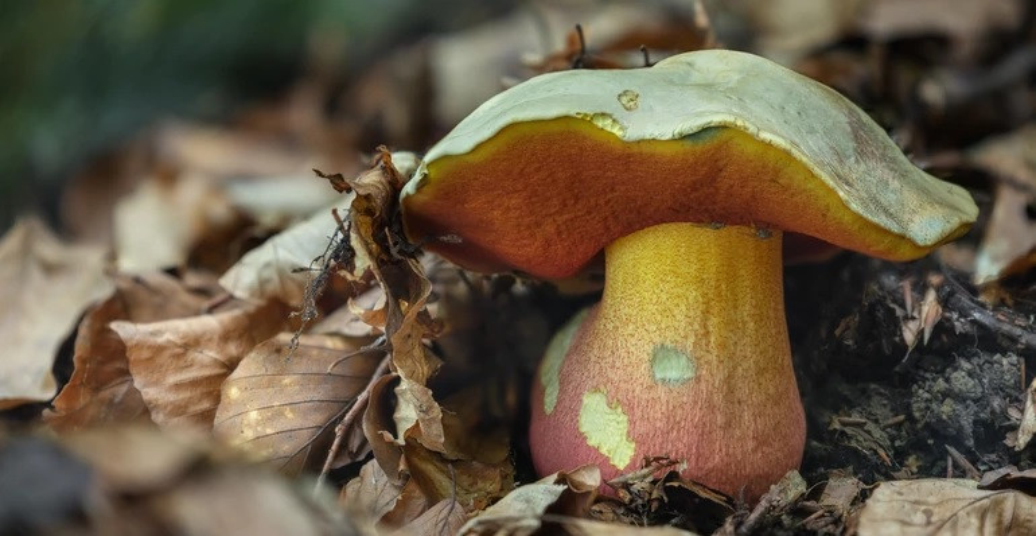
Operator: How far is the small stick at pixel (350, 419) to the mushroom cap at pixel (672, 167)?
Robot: 4.5 inches
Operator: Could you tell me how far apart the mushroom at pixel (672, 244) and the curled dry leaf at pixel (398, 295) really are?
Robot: 2.8 inches
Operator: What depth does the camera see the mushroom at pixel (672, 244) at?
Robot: 13.4 inches
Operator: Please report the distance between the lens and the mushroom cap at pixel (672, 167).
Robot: 11.9 inches
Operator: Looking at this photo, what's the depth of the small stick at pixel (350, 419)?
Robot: 14.2 inches
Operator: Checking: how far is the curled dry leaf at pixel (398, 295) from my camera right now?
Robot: 13.8 inches
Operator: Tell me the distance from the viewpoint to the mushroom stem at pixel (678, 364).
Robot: 13.3 inches
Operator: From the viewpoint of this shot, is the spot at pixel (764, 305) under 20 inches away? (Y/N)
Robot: Y
